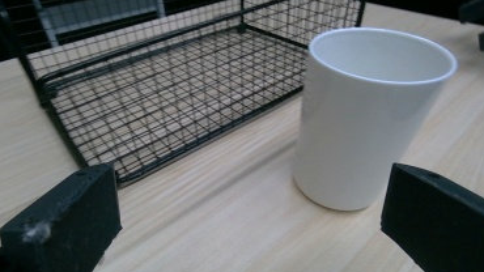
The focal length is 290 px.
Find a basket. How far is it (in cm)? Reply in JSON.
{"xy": [189, 46], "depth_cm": 41.4}
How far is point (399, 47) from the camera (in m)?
0.172
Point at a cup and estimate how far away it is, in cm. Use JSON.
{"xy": [380, 71], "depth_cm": 18.5}
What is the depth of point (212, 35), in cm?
44.3
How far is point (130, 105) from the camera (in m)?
0.298
